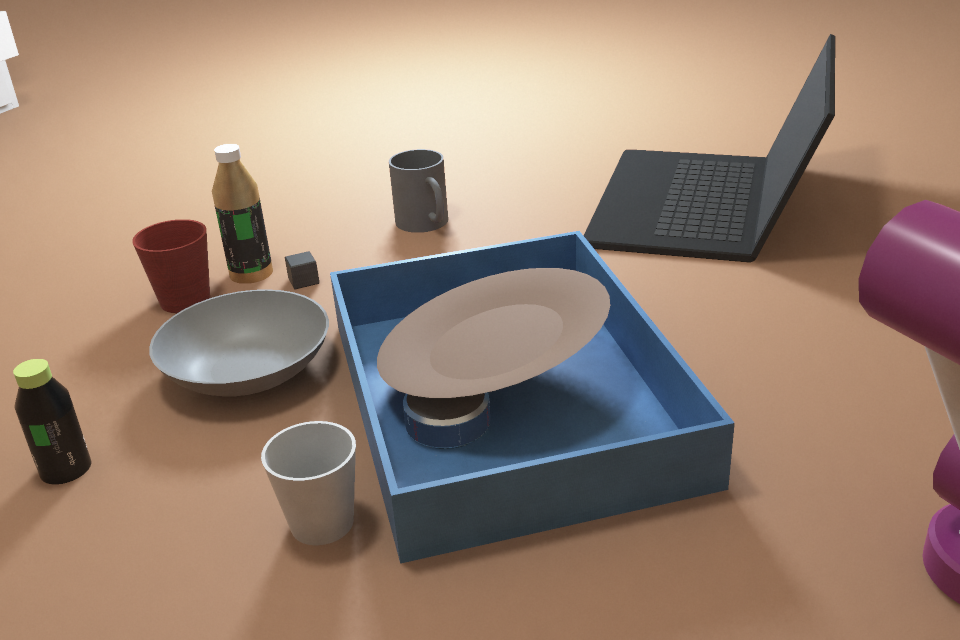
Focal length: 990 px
the bottle @ x=240, y=218 z-depth - 123 centimetres
the can @ x=446, y=419 camera distance - 94 centimetres
depth at the mug @ x=418, y=190 - 135 centimetres
closer to viewer pixel x=584, y=261 vs pixel x=645, y=600 - pixel x=645, y=600
d(the can @ x=446, y=419, the mug @ x=418, y=190) - 49 centimetres
lens-to-pixel x=312, y=325 distance - 112 centimetres
pixel x=950, y=240 camera depth - 57 centimetres
pixel x=387, y=357 or pixel x=245, y=240 farther away - pixel x=245, y=240
